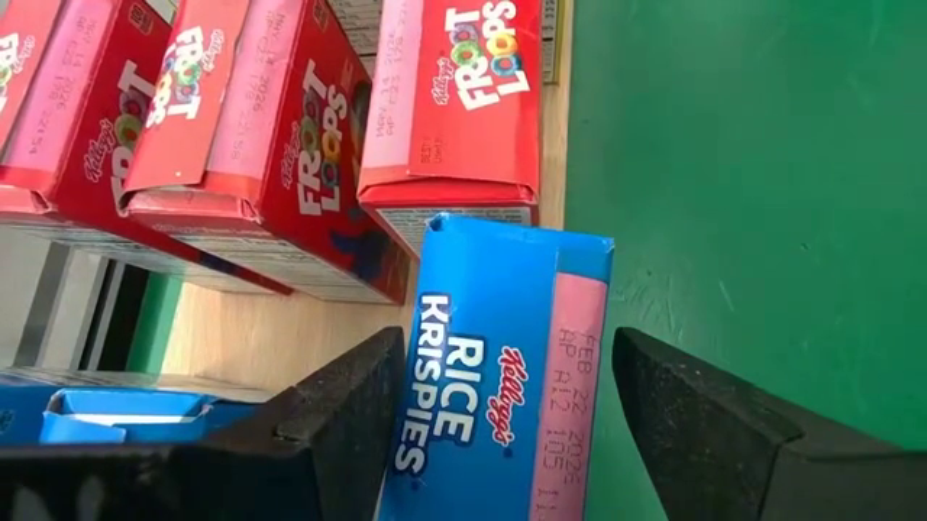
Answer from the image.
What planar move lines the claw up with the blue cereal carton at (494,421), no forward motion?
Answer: 0.5 cm left / 0.0 cm down
